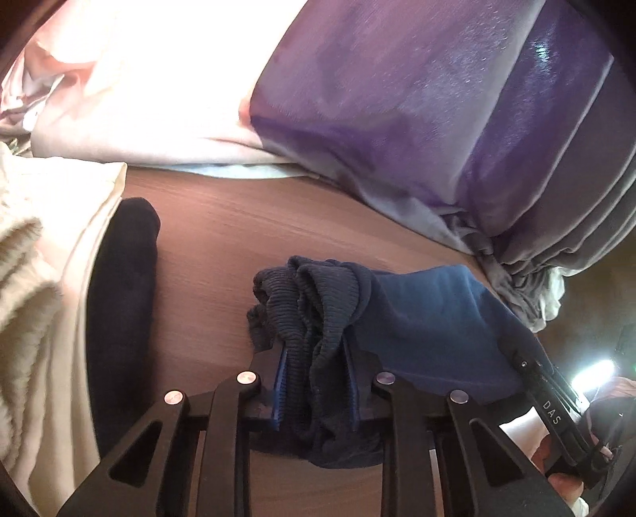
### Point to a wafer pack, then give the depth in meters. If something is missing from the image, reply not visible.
not visible

